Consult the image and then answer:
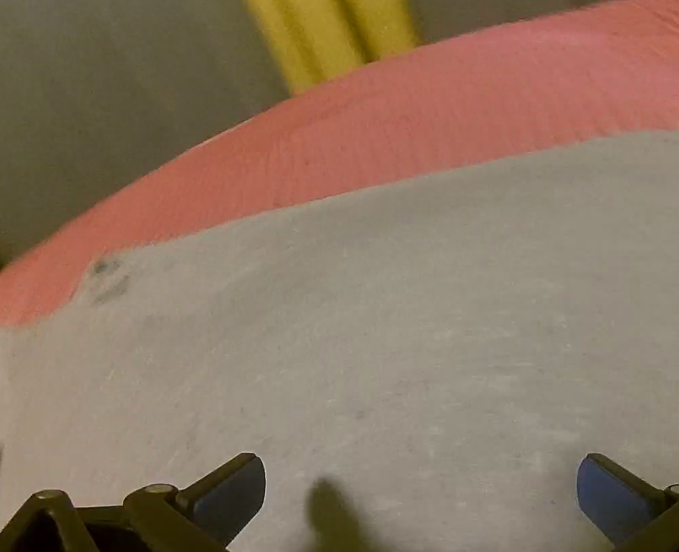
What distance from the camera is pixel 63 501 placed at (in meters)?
0.078

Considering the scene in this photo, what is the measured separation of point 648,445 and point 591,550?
0.037 m

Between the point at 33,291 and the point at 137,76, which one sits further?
the point at 137,76

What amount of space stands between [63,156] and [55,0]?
43.7 centimetres

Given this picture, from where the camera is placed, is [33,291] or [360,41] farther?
[360,41]

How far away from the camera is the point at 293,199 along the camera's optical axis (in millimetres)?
327

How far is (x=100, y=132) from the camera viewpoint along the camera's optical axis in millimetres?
1187

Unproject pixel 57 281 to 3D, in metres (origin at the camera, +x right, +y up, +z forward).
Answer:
(-0.298, 0.003, 0.480)

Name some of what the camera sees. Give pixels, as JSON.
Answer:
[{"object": "grey pants", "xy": [105, 279]}]

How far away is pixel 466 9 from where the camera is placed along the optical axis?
102.1cm

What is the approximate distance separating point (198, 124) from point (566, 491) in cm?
120.3

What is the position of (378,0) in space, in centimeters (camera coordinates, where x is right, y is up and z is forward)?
(6.2, 61.3, 101.3)

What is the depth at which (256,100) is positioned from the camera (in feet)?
3.721

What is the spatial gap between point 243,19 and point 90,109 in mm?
457

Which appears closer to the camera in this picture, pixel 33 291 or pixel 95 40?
pixel 33 291

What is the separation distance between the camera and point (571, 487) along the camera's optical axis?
12.9 centimetres

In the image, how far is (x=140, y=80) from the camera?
1.101m

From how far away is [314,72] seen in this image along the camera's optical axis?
112.8 cm
